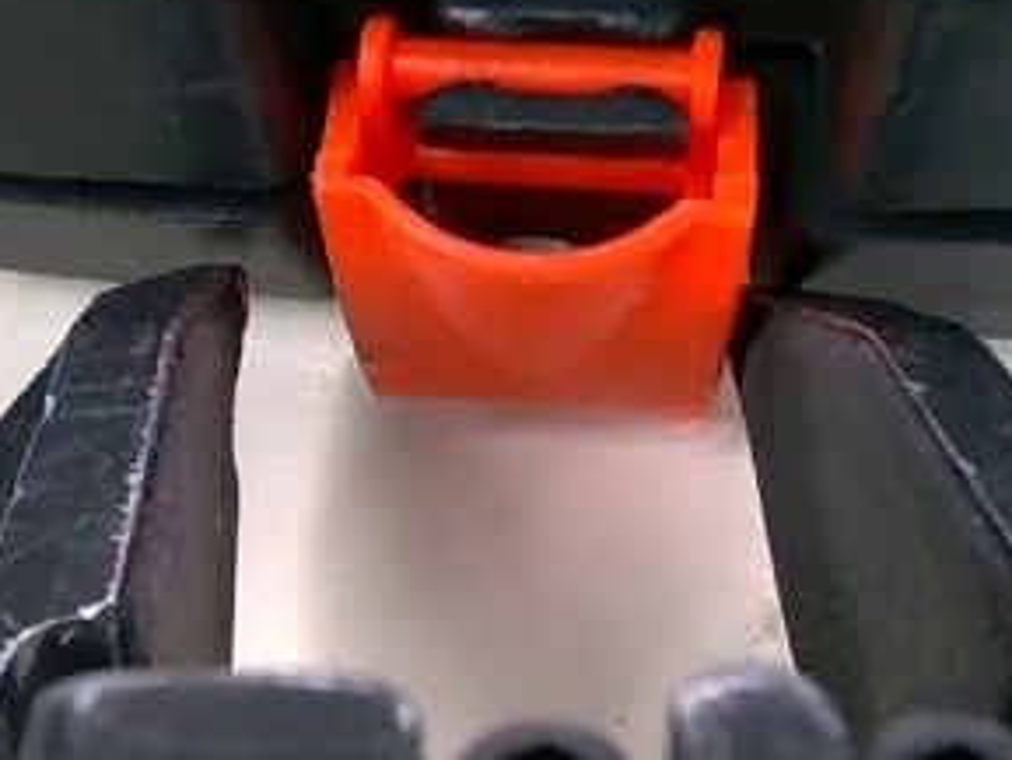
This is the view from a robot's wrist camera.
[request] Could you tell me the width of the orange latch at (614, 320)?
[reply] 2.7 cm.
